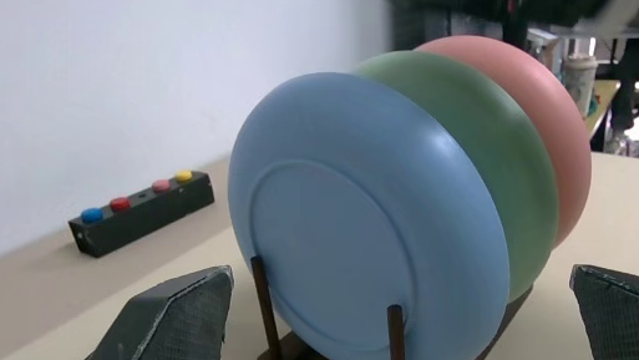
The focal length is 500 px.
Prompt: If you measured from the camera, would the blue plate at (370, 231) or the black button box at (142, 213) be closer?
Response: the blue plate

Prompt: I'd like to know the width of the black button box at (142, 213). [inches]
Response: 2.0 inches

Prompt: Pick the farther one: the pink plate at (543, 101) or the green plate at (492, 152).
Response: the pink plate

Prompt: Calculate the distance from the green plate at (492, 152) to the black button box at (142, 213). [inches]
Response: 17.7 inches

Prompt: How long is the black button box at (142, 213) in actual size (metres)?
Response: 0.174 metres

